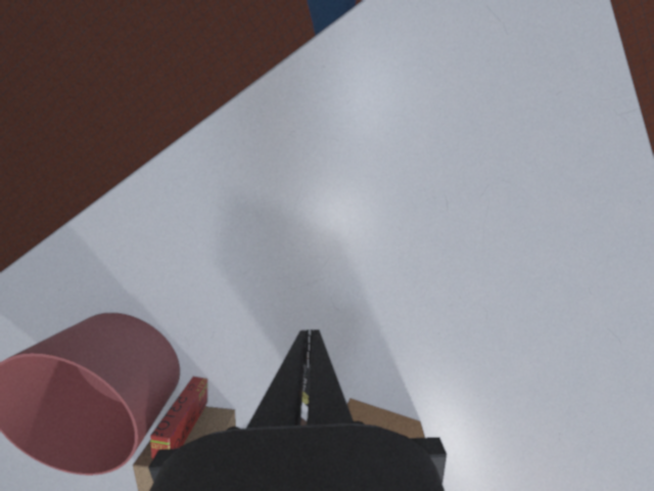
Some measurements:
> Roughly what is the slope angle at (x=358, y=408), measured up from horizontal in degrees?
90
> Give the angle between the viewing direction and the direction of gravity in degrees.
17
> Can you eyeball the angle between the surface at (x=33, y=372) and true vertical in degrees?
4
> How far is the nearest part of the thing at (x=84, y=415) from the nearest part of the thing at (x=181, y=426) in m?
0.009
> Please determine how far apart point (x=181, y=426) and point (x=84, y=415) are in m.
0.136
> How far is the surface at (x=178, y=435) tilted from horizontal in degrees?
89
